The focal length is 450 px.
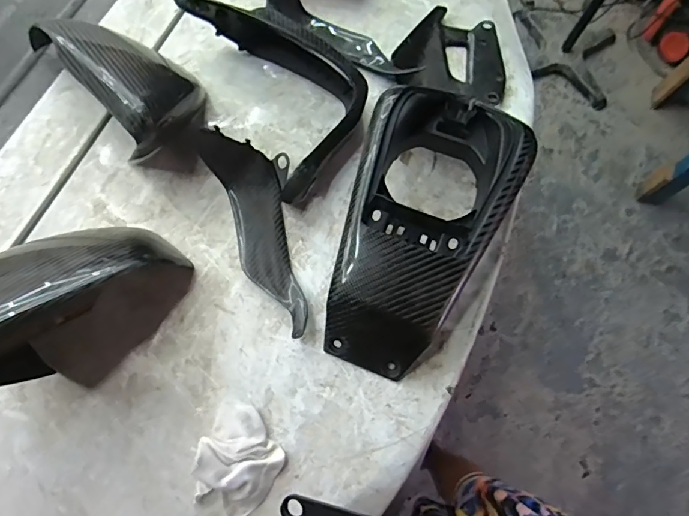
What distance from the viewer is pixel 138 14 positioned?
1.892 ft

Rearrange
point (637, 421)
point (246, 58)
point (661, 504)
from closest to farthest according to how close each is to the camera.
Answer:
1. point (246, 58)
2. point (661, 504)
3. point (637, 421)

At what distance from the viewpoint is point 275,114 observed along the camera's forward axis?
0.57m

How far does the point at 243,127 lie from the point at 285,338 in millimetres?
265

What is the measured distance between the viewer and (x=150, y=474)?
43.6 cm

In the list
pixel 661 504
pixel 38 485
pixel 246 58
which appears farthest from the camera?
pixel 661 504

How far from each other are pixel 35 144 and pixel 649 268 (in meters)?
1.87

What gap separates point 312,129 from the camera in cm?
57.4

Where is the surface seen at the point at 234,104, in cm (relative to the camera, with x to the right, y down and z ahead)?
(-13.9, -19.1, 56.3)

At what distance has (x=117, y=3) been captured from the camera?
57.7 centimetres

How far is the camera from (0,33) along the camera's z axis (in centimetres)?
51.6

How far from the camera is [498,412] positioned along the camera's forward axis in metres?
1.44

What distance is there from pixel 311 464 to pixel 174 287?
0.777 feet

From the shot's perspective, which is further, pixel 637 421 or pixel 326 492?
pixel 637 421

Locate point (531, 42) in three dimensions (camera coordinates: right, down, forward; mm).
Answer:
(829, -959, 2107)

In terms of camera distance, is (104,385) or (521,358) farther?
(521,358)

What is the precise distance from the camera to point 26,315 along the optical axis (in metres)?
0.34

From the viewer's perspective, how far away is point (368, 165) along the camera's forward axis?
458mm

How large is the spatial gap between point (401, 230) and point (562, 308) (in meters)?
1.47

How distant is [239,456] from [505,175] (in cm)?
37.2

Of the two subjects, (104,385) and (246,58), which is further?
(246,58)

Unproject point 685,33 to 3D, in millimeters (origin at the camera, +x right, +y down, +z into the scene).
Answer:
(1369, -902, 1944)

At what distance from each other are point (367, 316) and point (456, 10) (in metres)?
0.55
